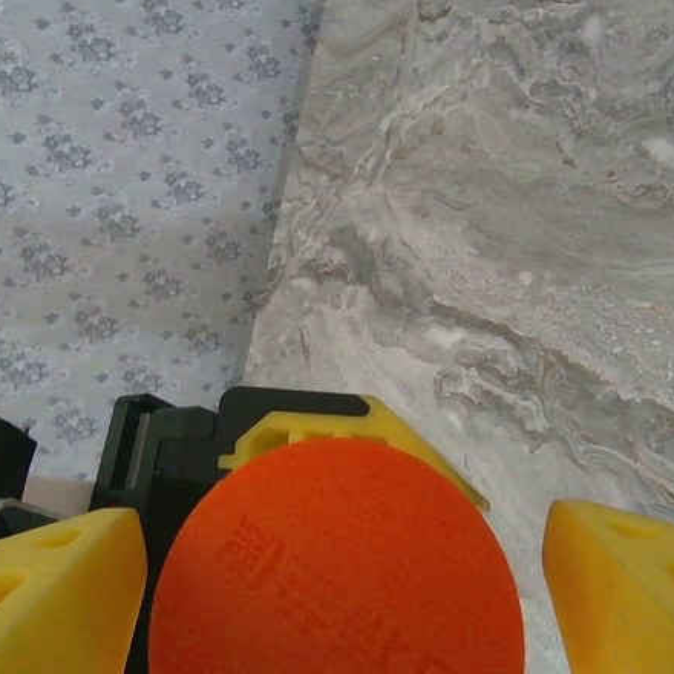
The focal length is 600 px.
Prompt: If the gripper must avoid moving toward the white fleck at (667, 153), should it shift left or right in the camera image?
A) left
B) right
Response: A)

Prompt: Turn this picture upside down. Is the white fleck then on the left or right of the orange cap at (333, 558)?
A) right
B) left
Response: B)

Prompt: Which would a lidar pulse from the camera bounce back from sooner: the orange cap at (333, 558) or the white fleck?
A) the white fleck
B) the orange cap
Response: B)

Prompt: If the white fleck and the orange cap at (333, 558) were slid sideways until both sat on one line of sight from the camera, which would be hidden behind the other, the orange cap at (333, 558) or the white fleck?
A) the white fleck
B) the orange cap
Response: A)

